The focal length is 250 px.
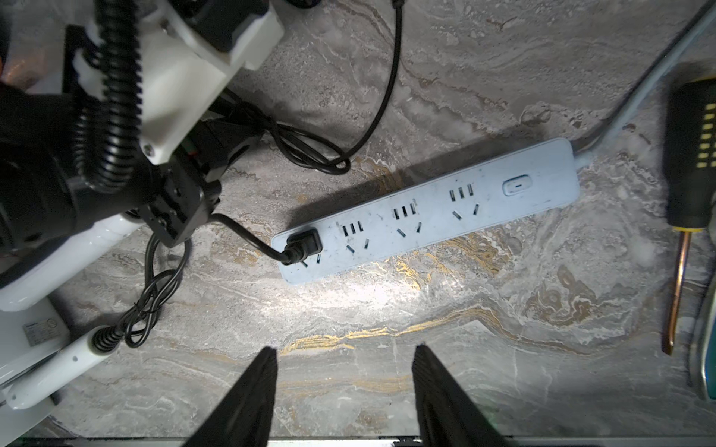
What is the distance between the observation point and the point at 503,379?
228 mm

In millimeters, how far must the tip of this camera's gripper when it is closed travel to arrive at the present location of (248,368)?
38

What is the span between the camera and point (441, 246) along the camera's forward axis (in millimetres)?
220

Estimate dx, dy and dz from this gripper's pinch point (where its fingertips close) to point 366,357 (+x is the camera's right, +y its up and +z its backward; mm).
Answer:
(18, -76, -151)

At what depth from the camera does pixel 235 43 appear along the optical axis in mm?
124

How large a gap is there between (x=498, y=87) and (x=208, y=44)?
0.656ft

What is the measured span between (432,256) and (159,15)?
22.5 cm

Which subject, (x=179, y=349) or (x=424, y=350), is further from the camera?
(x=179, y=349)

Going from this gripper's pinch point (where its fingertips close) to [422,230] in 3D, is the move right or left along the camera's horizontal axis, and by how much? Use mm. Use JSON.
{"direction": "right", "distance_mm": 57}

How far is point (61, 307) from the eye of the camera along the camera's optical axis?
0.29 metres

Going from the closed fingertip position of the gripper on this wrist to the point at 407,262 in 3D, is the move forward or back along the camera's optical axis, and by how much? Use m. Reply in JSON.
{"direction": "forward", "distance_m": 0.131}

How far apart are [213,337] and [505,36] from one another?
0.37m

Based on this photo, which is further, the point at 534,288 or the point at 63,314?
the point at 63,314

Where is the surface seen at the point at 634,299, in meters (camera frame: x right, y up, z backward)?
(0.232, -0.060, -0.202)

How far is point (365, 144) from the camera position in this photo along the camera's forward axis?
0.22m

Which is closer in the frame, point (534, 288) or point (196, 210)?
point (196, 210)

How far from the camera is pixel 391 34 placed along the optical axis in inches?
7.91

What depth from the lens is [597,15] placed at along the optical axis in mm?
179

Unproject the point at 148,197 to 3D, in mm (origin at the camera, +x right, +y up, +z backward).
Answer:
(-124, 12, -157)

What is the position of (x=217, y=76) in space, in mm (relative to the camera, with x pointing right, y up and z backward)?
(-66, 68, -127)

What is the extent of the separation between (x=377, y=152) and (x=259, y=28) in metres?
0.12

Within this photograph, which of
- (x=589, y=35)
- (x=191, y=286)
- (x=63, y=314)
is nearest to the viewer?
(x=589, y=35)

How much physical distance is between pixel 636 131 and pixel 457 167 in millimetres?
126

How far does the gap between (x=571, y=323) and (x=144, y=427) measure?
0.47 metres

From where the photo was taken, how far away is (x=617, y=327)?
0.21 metres

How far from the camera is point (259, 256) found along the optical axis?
0.808ft

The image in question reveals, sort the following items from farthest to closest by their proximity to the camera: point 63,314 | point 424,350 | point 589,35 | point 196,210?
1. point 63,314
2. point 589,35
3. point 196,210
4. point 424,350
